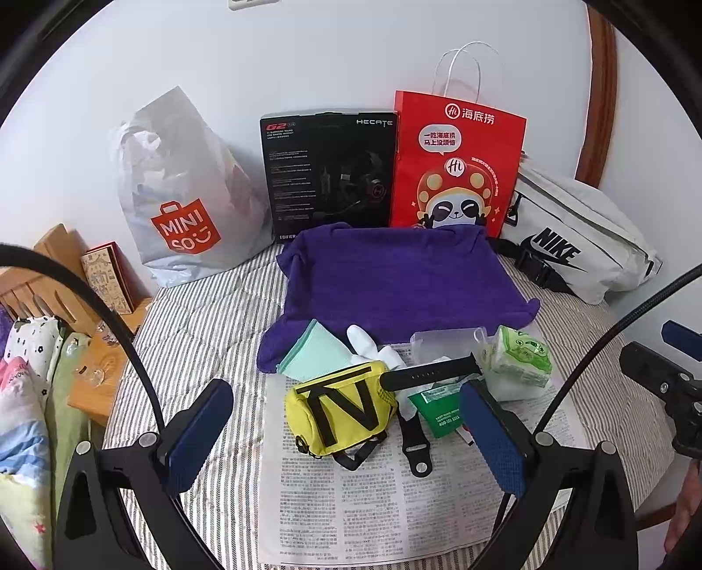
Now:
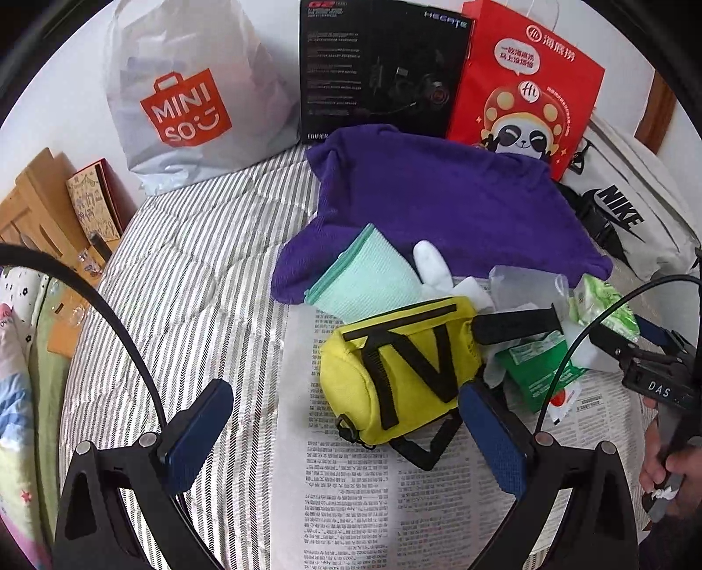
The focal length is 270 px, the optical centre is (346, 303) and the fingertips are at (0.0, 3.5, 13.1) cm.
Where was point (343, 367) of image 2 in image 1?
[296, 408]
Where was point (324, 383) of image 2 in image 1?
[288, 419]
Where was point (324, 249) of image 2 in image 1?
[288, 337]
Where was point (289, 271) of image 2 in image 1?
[267, 352]
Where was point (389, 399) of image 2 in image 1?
[327, 428]
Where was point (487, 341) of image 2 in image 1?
[393, 389]
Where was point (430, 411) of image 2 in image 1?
[358, 435]
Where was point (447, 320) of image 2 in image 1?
[365, 377]
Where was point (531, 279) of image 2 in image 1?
[452, 336]
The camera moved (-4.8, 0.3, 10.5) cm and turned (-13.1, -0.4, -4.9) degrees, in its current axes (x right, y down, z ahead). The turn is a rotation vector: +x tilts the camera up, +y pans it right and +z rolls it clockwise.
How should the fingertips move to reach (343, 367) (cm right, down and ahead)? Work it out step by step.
In image 1: (296, 408)
Lens distortion: too large to triangulate
Depth ≈ 13.8 cm
Right of the camera = (x − centre x) × depth ÷ focal length = (343 − 346) × 13.8 ÷ 270 = -0.2 cm
Down from the camera = (y − centre y) × depth ÷ focal length = (367 − 303) × 13.8 ÷ 270 = 3.3 cm
Offset = (right, down, depth) − fingertips = (-0.2, 3.3, 13.8) − (0.0, 3.5, 13.1) = (-0.2, -0.2, 0.7) cm
Between the fingers? maybe
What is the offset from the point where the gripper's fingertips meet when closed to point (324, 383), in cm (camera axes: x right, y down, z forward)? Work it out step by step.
In image 1: (288, 419)
Lens distortion: too large to triangulate
Depth ≈ 14.7 cm
Right of the camera = (x − centre x) × depth ÷ focal length = (324 − 346) × 14.7 ÷ 270 = -1.2 cm
Down from the camera = (y − centre y) × depth ÷ focal length = (383 − 303) × 14.7 ÷ 270 = 4.4 cm
Offset = (right, down, depth) − fingertips = (-1.2, 4.4, 14.7) − (0.0, 3.5, 13.1) = (-1.2, 0.9, 1.6) cm
Between the fingers? maybe
